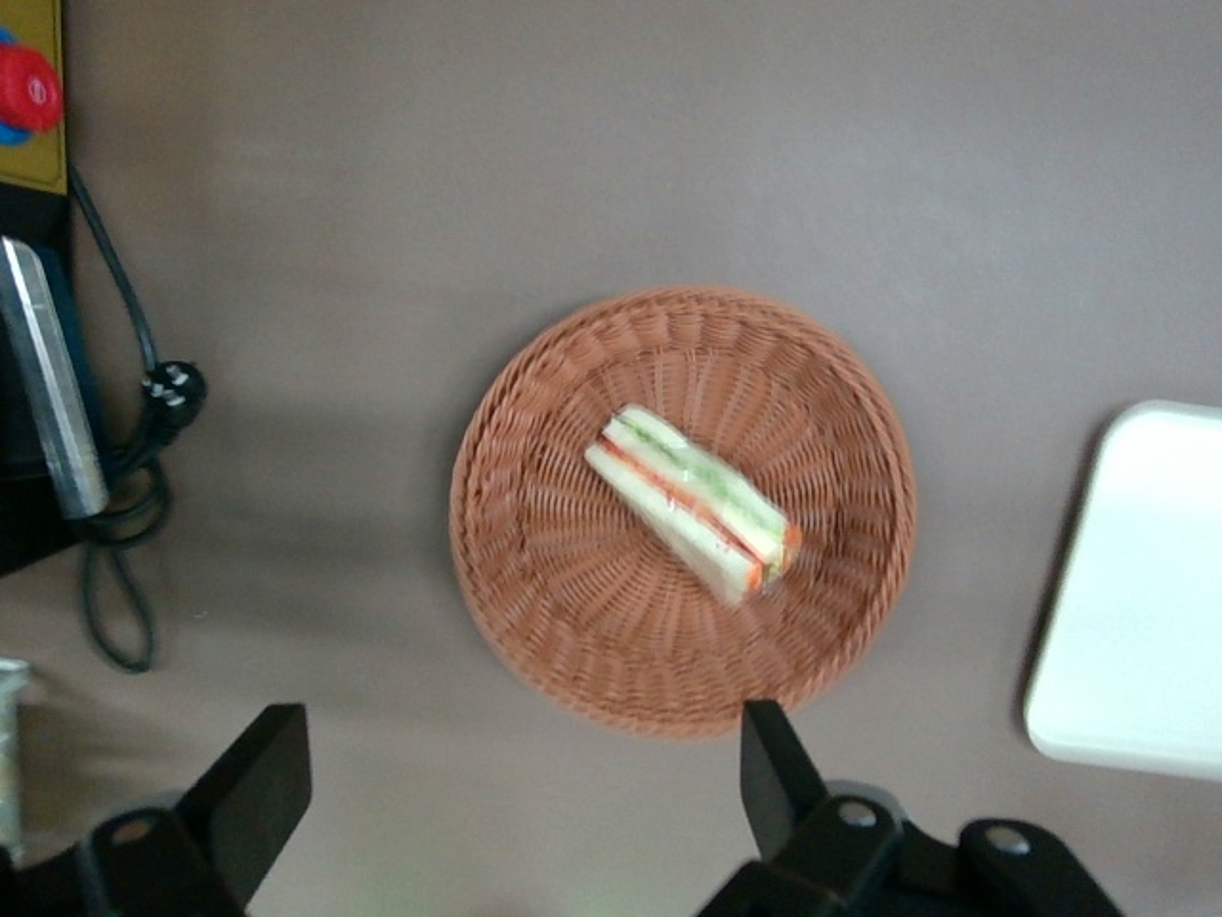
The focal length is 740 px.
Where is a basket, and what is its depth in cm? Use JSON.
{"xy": [535, 574], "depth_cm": 52.1}
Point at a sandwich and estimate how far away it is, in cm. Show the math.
Location: (692, 505)
Edges: (656, 533), (728, 464)
Size in the image = sqrt((728 - 656)^2 + (533 - 464)^2) = 100 px
Physical size: about 6.0 cm
Depth = focal length * physical size / size in the image = 740 * 6.0 / 100 = 44.4 cm
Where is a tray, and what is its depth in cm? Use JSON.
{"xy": [1137, 593], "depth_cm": 53.5}
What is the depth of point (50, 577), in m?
0.52
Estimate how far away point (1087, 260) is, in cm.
49.0
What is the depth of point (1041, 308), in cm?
49.6
